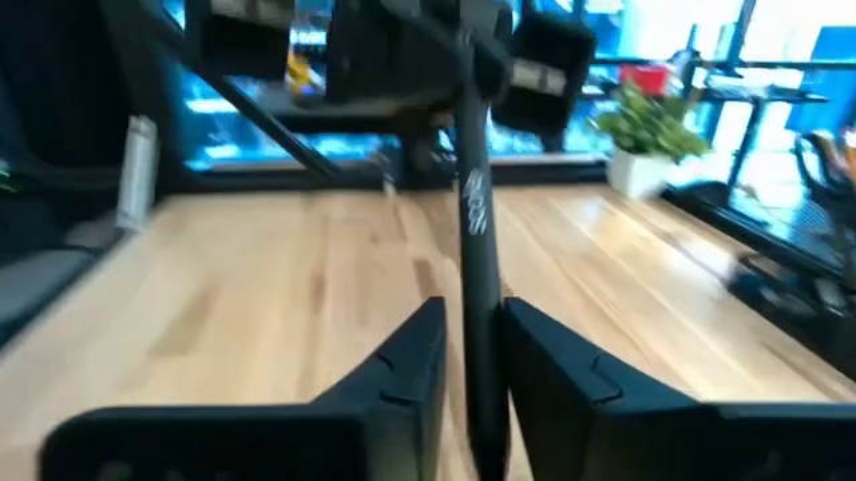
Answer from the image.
Image vertical correction to aim the jaws at the black pen at pixel (476, 239)	Up.
end effector approach distance the black pen at pixel (476, 239)	1 cm.
